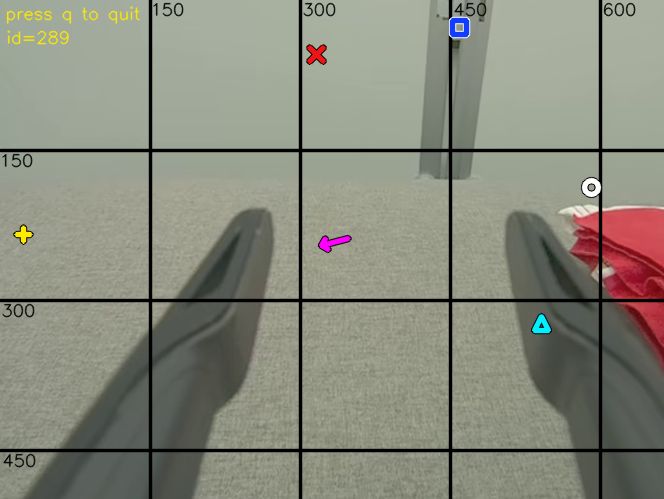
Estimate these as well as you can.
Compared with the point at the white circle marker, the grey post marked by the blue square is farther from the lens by 233 millimeters.
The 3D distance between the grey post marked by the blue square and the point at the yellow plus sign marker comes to 584 millimeters.
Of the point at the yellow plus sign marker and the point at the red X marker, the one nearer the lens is the point at the yellow plus sign marker.
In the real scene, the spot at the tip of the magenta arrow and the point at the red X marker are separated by 452 millimeters, point to point.
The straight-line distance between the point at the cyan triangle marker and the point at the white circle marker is 486 millimeters.
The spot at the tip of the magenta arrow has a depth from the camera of 409 millimeters.
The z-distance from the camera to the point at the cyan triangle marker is 87 millimeters.
